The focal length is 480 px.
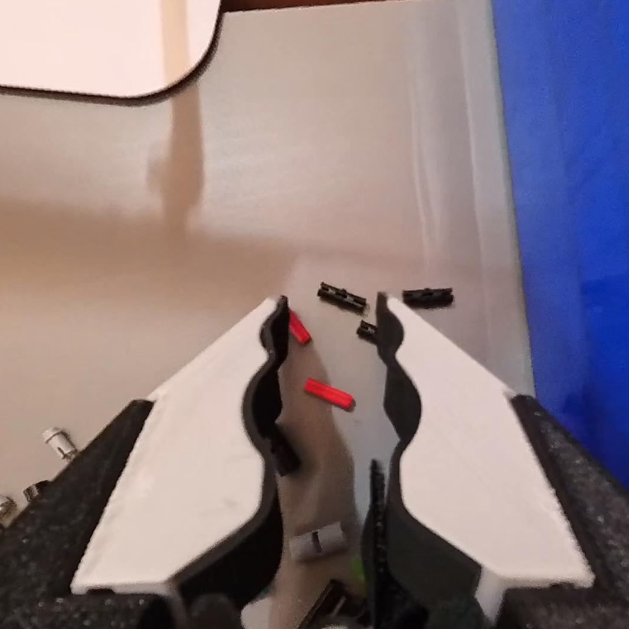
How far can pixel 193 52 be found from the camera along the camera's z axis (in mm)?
186

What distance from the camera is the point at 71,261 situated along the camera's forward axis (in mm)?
174

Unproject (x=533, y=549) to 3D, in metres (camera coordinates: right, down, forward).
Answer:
(0.030, 0.033, 0.062)

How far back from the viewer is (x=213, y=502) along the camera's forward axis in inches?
2.83

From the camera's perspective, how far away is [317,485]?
0.15 metres

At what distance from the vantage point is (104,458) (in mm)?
81

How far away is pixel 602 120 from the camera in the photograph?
86 mm

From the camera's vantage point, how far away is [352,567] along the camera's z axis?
138 mm

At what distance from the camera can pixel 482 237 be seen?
0.16 metres

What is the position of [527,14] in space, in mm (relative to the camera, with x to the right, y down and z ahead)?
(58, -80, 133)

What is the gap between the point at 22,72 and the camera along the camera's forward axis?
19.1 centimetres

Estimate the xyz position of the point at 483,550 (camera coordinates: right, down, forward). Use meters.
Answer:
(0.023, 0.033, 0.062)
